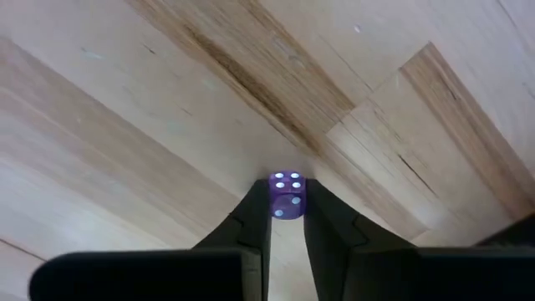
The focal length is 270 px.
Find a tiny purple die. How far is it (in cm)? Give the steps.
Pixel: (287, 180)
Endpoints: (287, 170), (287, 219)
Size in pixels = 219 − 170 = 49 px
Physical size ≈ 1.8 cm
Distance = focal length × physical size / size in pixels = 270 × 1.8 / 49 = 9.9 cm
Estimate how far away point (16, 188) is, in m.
0.108
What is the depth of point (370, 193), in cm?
11.0
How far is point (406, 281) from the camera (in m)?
0.040
